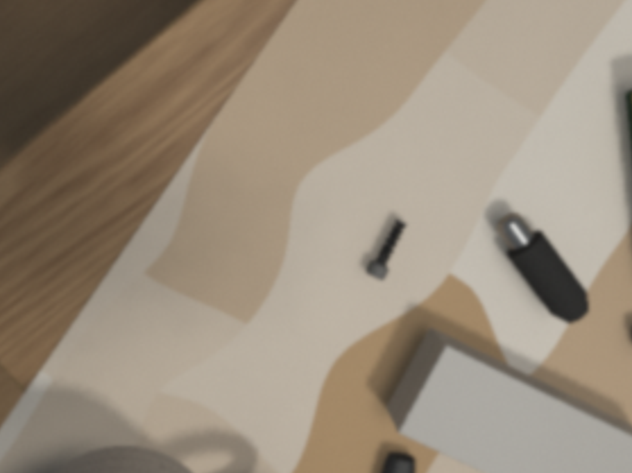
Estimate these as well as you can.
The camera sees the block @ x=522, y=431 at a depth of thirteen inches.
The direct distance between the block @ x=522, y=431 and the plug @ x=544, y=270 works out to three inches.
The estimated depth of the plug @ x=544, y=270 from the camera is fourteen inches.
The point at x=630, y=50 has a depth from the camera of fourteen inches.
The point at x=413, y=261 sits fourteen inches from the camera.
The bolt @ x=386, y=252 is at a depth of fourteen inches.
